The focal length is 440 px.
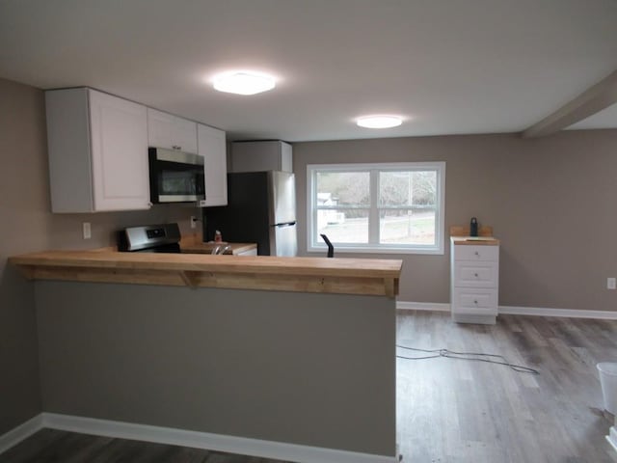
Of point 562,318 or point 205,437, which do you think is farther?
point 562,318

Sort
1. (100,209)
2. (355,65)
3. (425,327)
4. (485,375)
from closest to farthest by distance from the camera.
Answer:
(355,65)
(100,209)
(485,375)
(425,327)

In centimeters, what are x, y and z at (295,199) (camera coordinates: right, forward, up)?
(-16, 552, 40)

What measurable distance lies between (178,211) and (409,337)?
261 centimetres

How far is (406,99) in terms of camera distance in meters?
3.23

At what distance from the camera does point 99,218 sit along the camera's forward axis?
3.25 m

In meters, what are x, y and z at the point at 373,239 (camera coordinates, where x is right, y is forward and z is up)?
(0.83, 5.66, -0.10)

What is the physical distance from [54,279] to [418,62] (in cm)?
243

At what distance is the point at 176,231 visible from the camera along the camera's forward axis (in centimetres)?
418

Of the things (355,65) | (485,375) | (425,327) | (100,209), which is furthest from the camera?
(425,327)

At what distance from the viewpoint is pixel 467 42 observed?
2.02 m

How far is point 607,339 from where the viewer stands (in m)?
4.31

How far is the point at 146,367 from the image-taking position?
2.56m

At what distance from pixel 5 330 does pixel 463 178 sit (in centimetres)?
465

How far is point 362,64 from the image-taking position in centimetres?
234

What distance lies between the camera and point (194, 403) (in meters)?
2.51

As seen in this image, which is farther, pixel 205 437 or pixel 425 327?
pixel 425 327

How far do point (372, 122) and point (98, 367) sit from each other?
9.38ft

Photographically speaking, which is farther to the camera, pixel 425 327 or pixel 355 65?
pixel 425 327

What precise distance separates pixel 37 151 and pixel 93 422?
1680mm

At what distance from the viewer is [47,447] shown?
2523mm

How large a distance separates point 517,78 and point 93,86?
8.45 feet

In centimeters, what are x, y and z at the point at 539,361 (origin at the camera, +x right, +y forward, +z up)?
(196, 376, -110)
